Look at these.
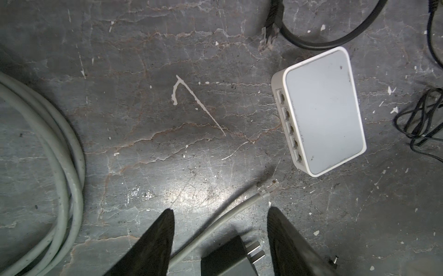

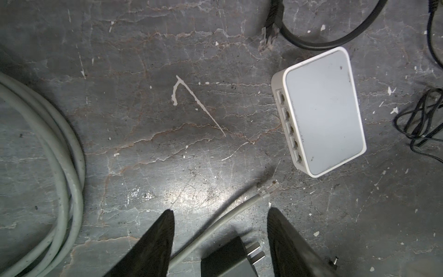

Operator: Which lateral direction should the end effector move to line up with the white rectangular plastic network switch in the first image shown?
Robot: right
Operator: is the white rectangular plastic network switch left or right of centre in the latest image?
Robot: right
